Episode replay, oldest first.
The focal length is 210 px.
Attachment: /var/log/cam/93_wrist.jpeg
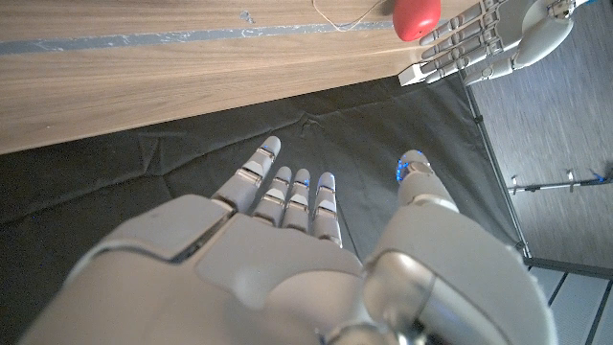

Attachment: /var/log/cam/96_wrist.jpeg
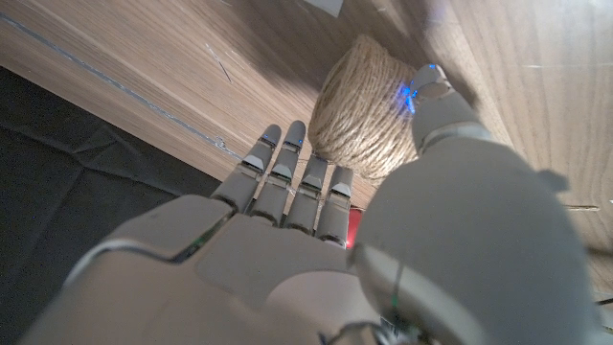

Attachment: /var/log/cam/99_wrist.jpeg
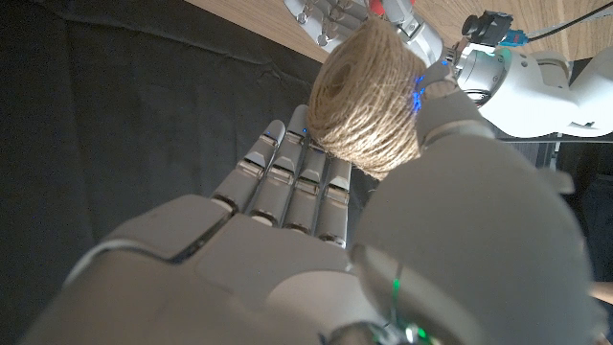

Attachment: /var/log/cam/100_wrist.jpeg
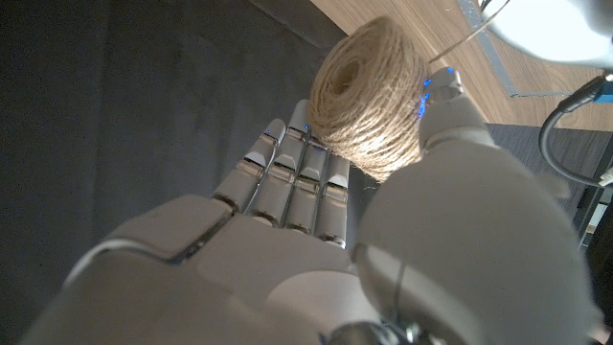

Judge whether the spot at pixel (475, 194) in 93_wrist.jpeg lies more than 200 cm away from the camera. no
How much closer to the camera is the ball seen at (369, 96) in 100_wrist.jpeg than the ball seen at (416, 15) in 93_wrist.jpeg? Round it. 24 cm
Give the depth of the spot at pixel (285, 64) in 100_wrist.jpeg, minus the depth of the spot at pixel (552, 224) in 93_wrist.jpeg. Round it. -125 cm
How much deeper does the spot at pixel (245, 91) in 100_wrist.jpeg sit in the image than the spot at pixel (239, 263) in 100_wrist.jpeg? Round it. 39 cm
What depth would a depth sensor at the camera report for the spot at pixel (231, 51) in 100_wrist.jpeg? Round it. 42 cm
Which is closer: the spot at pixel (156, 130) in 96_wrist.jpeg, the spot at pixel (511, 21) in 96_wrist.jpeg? the spot at pixel (511, 21) in 96_wrist.jpeg
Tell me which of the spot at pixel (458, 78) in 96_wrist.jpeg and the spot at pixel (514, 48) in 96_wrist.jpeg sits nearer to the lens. the spot at pixel (514, 48) in 96_wrist.jpeg
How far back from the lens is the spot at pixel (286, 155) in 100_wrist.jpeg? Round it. 12 cm
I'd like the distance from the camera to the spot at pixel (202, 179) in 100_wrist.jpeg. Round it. 46 cm
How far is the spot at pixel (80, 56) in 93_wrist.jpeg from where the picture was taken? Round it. 25 cm
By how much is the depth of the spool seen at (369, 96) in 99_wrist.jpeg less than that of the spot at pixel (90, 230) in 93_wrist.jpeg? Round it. 33 cm
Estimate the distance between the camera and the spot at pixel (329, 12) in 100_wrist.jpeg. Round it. 49 cm
